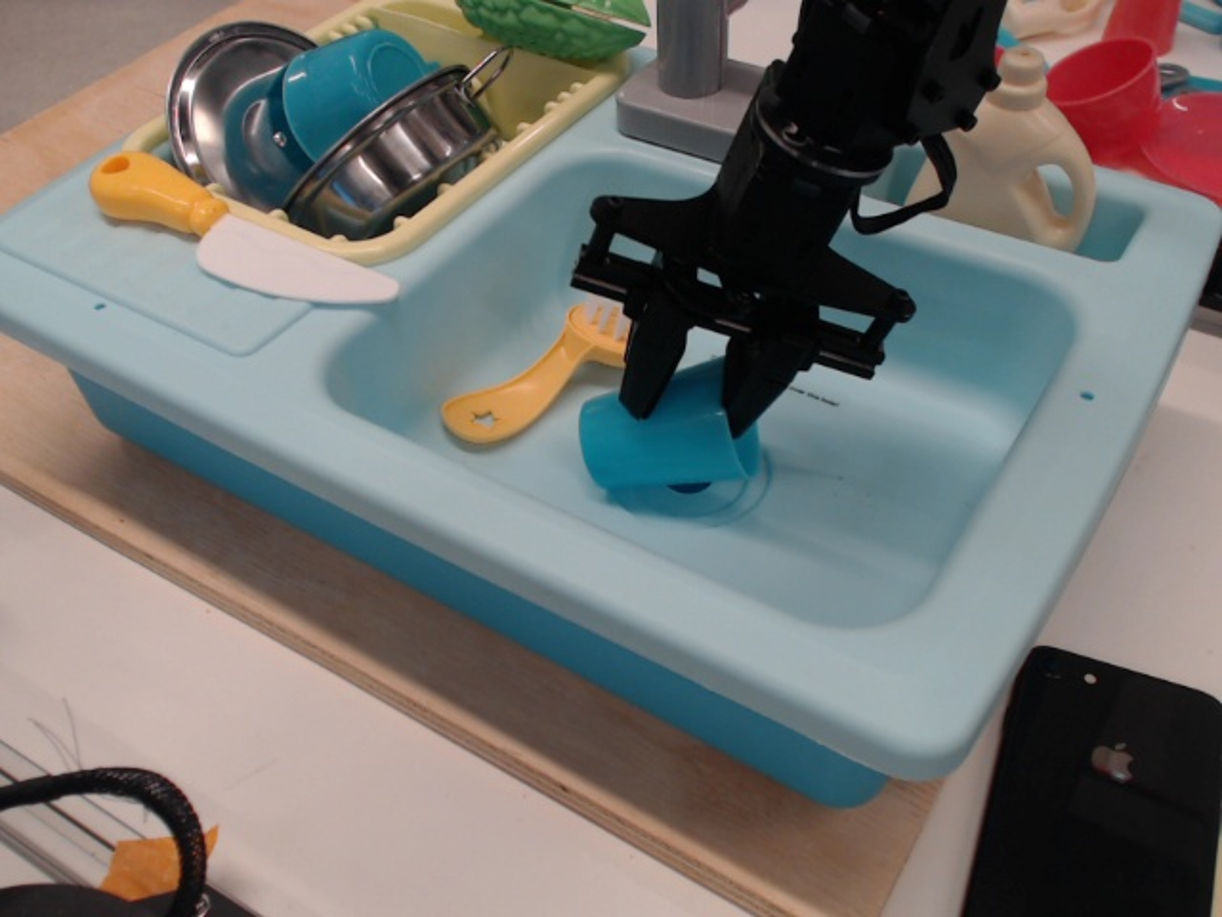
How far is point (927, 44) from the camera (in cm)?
27.3
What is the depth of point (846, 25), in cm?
28.5
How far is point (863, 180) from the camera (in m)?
0.30
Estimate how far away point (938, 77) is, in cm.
28.3
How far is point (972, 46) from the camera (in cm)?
28.3
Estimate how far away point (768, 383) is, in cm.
36.1
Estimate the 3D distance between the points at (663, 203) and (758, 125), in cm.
4.7
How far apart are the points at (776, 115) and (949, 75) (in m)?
0.04
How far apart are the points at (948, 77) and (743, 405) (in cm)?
12.1
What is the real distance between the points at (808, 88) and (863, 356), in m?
0.09
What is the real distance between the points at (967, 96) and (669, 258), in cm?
9.4
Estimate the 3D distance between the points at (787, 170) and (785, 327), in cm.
5.8
